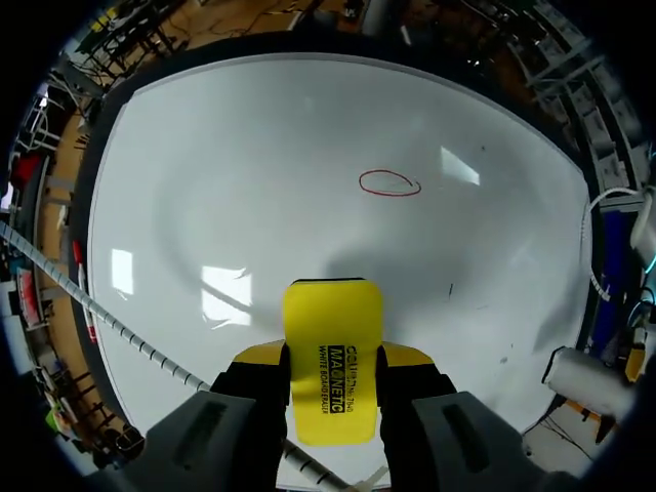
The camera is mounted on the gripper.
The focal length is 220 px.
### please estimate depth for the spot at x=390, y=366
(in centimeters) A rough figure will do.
8

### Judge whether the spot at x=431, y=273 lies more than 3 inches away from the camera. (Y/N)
Y

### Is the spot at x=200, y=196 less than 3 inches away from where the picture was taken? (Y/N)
N

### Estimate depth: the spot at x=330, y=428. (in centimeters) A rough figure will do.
9

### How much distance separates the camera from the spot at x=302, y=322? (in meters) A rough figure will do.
0.10

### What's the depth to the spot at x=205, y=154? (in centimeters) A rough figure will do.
16

